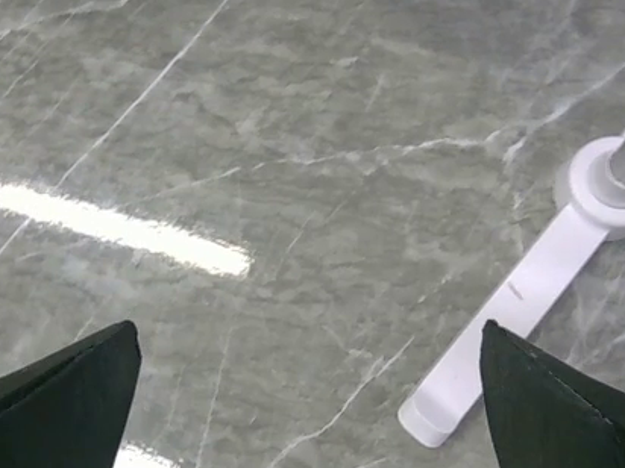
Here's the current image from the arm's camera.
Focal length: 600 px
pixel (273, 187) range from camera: 38 cm
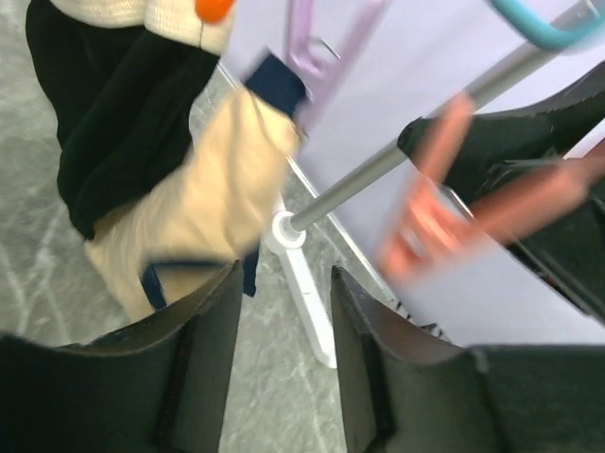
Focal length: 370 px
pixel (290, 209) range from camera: 56 cm
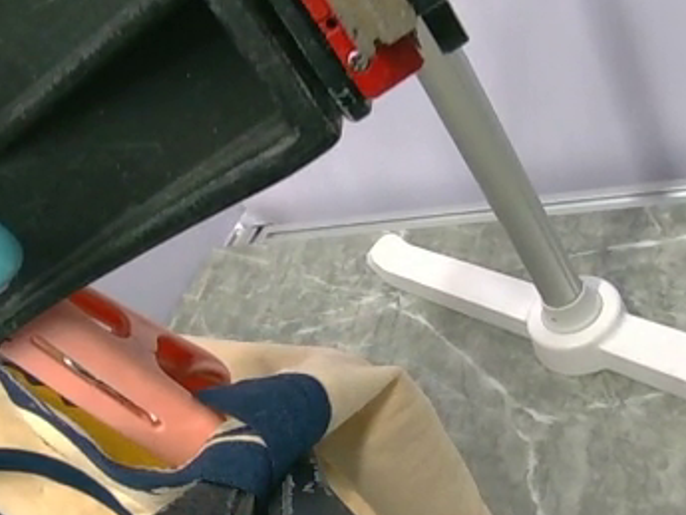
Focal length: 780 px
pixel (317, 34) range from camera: 9 cm
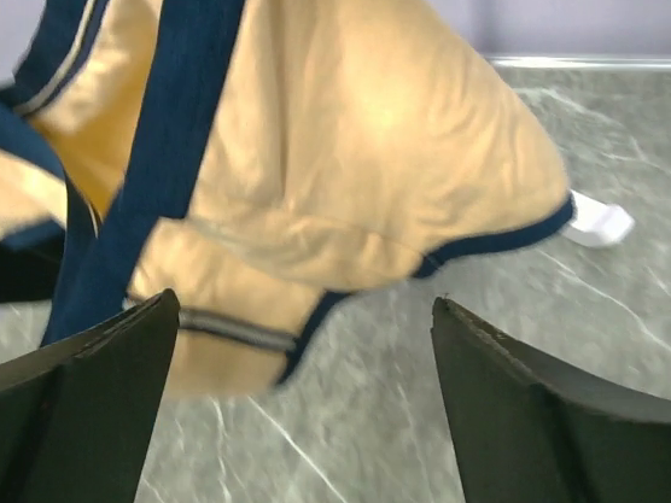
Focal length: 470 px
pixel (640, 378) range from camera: 31 cm
